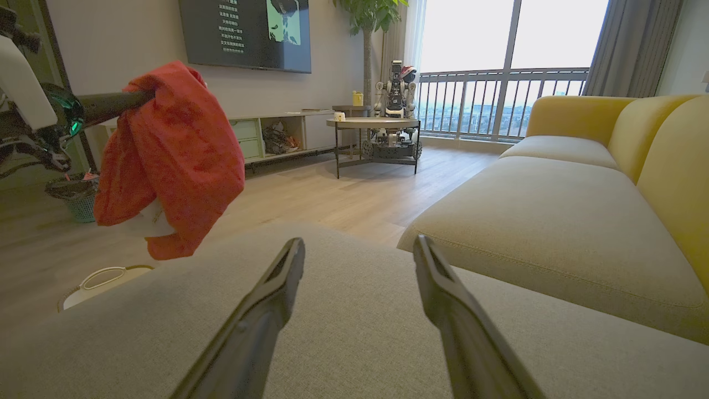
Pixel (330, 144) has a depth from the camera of 288 cm.
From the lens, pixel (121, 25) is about 164 cm away.
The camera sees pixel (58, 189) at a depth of 140 cm.
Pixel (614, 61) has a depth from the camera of 246 cm.
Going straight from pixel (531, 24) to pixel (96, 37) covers 393 cm.
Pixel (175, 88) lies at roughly 29 cm from the camera.
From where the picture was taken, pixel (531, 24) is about 294 cm away.
